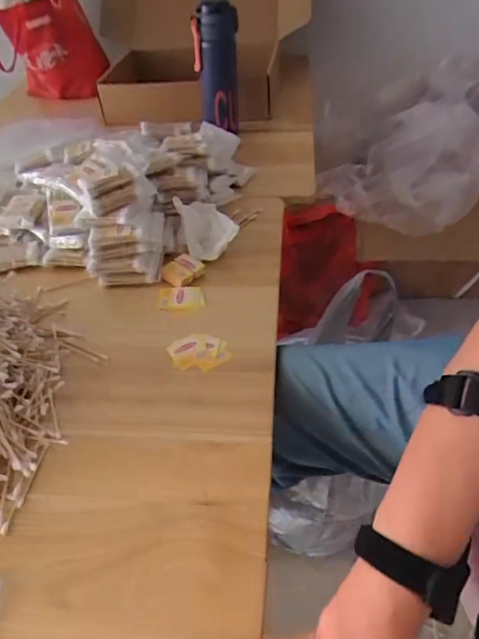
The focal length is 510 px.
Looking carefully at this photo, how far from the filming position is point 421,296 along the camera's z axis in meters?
1.324

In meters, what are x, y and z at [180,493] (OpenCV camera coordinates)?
(-0.052, 0.154, 0.443)

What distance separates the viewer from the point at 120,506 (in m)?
0.436

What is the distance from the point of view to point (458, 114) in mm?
1190

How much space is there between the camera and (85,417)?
0.516m

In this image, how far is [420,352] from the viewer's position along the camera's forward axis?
519 mm

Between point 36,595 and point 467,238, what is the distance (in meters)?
1.127

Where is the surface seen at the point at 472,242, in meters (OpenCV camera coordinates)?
(0.533, -0.174, 1.206)

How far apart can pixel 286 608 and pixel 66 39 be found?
4.379ft

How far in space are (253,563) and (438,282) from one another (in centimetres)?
105.5

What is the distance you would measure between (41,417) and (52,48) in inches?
42.58

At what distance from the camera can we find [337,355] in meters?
0.548

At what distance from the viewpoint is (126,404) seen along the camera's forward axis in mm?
527

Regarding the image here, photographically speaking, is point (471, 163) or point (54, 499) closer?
point (54, 499)

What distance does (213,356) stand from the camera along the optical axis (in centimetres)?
57.8

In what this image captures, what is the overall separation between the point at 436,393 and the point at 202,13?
0.815m

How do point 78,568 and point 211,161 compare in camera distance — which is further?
point 211,161

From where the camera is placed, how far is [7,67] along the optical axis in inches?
48.19

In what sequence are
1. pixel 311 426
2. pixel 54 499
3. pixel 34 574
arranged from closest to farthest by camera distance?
pixel 34 574 → pixel 54 499 → pixel 311 426

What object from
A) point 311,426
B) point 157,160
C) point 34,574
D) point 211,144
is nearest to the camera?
point 34,574

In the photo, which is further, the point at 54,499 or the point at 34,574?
the point at 54,499

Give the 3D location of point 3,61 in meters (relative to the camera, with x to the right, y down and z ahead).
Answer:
(-0.551, -0.598, 1.233)

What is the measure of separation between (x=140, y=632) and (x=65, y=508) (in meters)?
0.129
